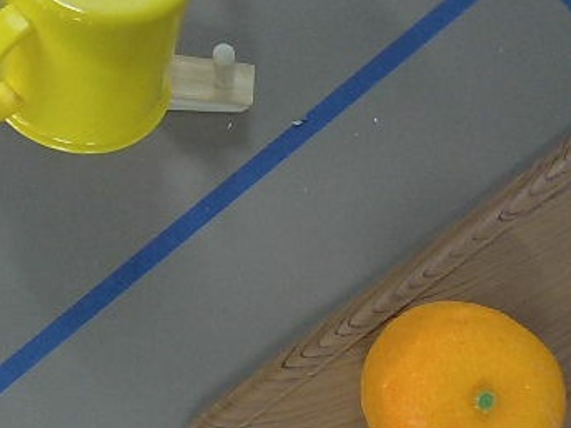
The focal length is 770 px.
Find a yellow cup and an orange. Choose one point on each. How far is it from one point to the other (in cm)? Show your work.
Yellow cup: pixel (69, 65), depth ≈ 26.2 cm
Orange: pixel (463, 390), depth ≈ 27.8 cm
Offset in the image plane ≈ 18.0 cm
Depth offset = 27.8 - 26.2 = 1.6 cm
Distance = sqrt(offset in the image plane^2 + depth offset^2) = sqrt(18.0^2 + 1.6^2) = 18.1 cm
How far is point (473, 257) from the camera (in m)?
0.337
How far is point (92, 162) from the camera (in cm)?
36.0
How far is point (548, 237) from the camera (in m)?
0.337
